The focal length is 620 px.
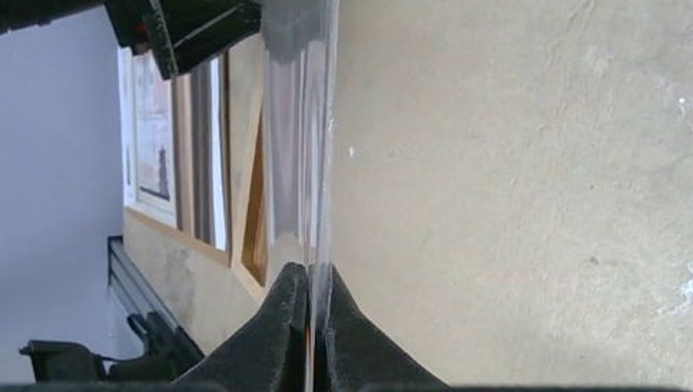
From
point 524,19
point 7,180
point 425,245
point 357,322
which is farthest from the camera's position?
point 7,180

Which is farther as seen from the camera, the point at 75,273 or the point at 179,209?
the point at 75,273

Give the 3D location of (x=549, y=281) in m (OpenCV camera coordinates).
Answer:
(0.076, 0.032, 0.237)

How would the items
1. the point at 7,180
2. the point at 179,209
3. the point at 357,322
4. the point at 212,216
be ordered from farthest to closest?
1. the point at 7,180
2. the point at 179,209
3. the point at 212,216
4. the point at 357,322

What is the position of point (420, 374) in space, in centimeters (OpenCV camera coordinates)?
(1.0, 2.4, 8.3)

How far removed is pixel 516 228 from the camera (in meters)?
0.25

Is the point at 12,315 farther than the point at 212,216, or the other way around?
the point at 12,315

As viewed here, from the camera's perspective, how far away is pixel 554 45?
228mm

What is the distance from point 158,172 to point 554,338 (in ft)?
1.55

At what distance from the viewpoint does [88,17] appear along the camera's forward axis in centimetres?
71.9

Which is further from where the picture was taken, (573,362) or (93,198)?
(93,198)

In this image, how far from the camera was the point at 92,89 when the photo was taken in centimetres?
74.0

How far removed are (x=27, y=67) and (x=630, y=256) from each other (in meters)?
0.69

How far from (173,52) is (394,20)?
13.2 cm

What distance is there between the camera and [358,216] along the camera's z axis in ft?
1.11

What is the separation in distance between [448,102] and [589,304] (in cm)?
10.3

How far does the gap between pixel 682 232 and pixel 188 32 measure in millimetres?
269

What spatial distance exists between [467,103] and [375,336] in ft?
0.61

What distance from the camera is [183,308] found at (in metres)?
0.59

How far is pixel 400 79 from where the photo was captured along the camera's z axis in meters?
0.30

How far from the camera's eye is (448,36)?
0.27 metres

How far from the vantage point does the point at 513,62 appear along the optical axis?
244 millimetres

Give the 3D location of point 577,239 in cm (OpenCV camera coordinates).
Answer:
(8.2, 1.6, 22.5)
